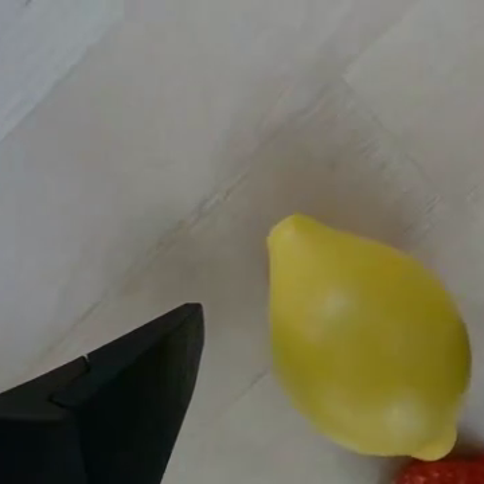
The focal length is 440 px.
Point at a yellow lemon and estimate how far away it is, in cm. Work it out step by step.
Position in the image: (367, 328)
Opposite edges: (369, 239), (369, 453)
Apparent size = 453 - 239 = 214 px
True size ~ 4.3 cm
Distance = focal length * true size / apparent size = 440 * 4.3 / 214 = 8.8 cm
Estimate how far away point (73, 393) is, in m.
0.061
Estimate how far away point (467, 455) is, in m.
0.128
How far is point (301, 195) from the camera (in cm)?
11.0
